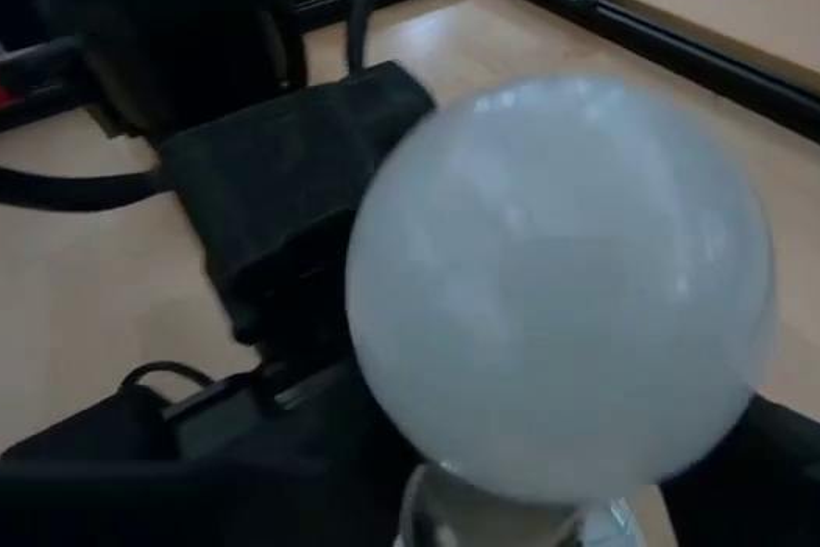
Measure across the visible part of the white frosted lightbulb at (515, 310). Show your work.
Physical span: about 5.7 cm
Edges: (346, 310), (775, 310)
Span in pixels = 775 - 346 = 429 px
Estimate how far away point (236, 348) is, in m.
0.236
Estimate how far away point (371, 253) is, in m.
0.070
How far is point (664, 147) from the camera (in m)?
0.067
